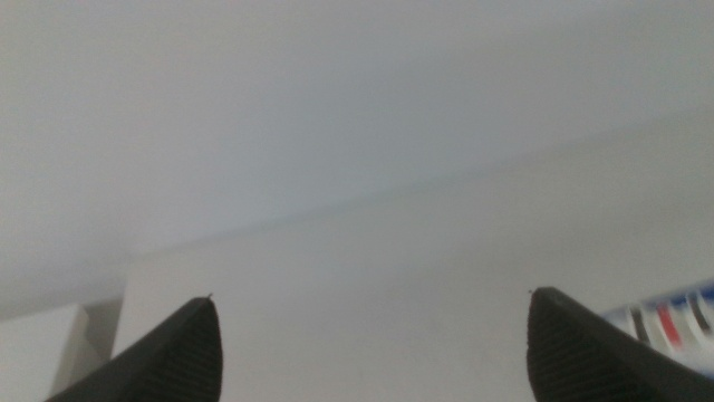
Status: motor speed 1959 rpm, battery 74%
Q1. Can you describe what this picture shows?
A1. It is a blurry, tilted view of a mostly plain grey scene, with two dark gripper fingers at the bottom, a pale block-like shape at the left edge and a colourful striped item at the right edge.

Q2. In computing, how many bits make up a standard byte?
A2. A standard byte is made up of eight bits.

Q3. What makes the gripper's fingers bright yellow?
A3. They aren't yellow; they're dark.

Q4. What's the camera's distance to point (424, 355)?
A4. 19.1 in

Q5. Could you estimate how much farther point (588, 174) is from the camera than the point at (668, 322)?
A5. 8.6 in

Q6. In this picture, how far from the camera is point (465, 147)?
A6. 27.0 in

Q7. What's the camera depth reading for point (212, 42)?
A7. 21.1 in

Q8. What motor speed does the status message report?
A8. The reported motor speed is 1959 rpm.

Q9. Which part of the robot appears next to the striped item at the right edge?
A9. The right gripper finger appears next to the striped item.

